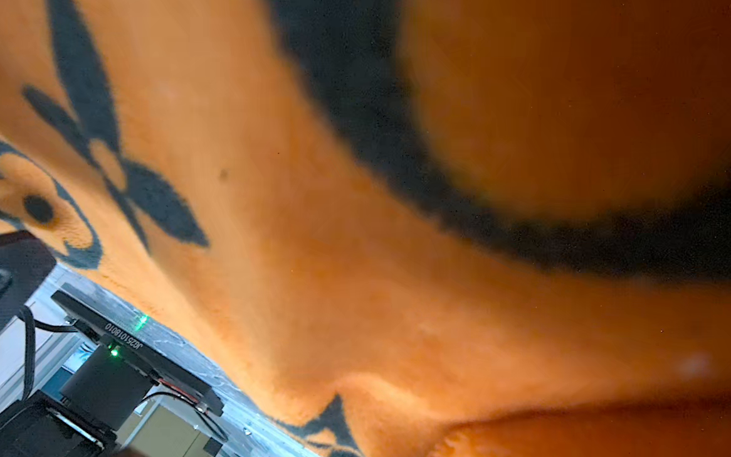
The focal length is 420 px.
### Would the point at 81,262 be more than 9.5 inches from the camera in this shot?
No.

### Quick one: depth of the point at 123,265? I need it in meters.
I'd say 0.130 meters.

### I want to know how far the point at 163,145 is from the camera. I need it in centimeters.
Estimated at 7.6 centimeters.

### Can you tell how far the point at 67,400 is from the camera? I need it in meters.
The point at 67,400 sits about 0.347 meters away.

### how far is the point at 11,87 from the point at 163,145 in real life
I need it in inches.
approx 1.7 inches

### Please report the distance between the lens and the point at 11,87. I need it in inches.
The depth is 3.6 inches.

